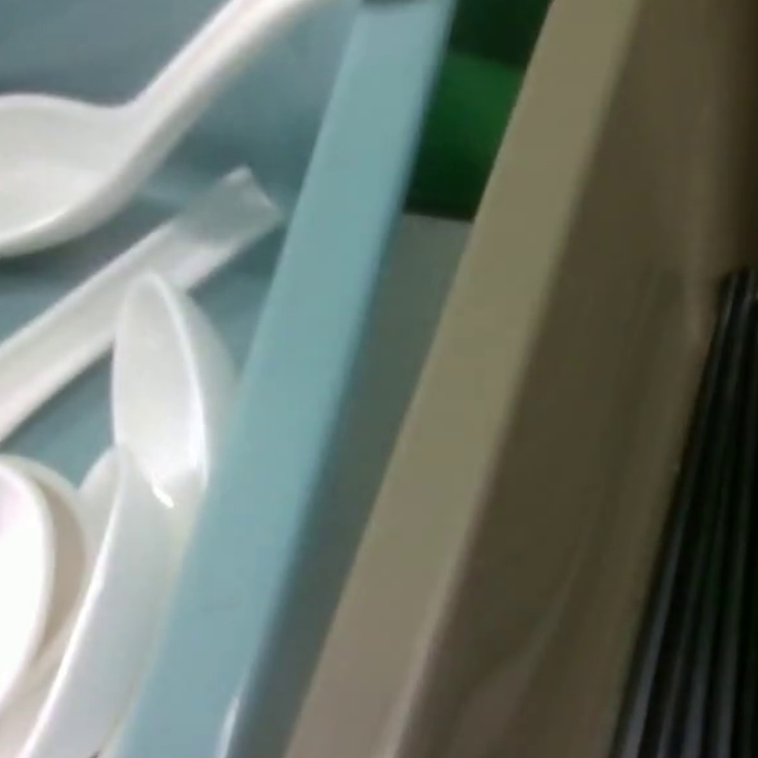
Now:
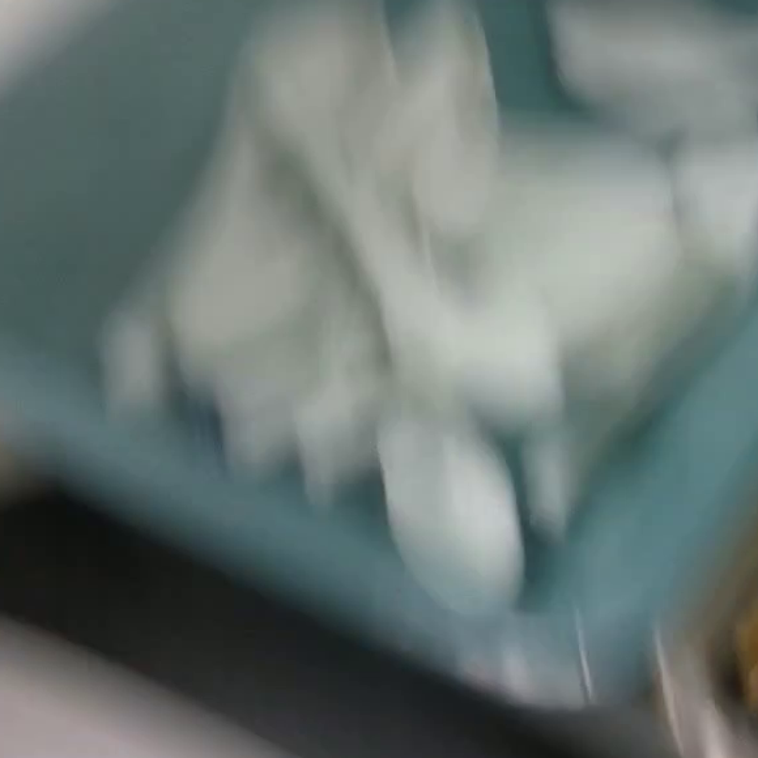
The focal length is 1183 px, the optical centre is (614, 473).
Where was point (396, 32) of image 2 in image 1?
out of view
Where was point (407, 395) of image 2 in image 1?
out of view
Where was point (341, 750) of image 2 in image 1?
out of view
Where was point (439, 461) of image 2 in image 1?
out of view
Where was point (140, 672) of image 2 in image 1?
out of view
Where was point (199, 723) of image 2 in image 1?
out of view
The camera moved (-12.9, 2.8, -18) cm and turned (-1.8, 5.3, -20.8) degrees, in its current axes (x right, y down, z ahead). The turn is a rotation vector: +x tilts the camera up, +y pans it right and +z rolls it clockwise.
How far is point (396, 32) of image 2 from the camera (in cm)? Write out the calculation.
Match in image 1: out of view, so can't triangulate
Depth by eye ≈ 39.7 cm
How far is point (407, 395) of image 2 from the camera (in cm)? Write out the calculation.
Match in image 1: out of view, so can't triangulate
Depth by eye ≈ 35.4 cm
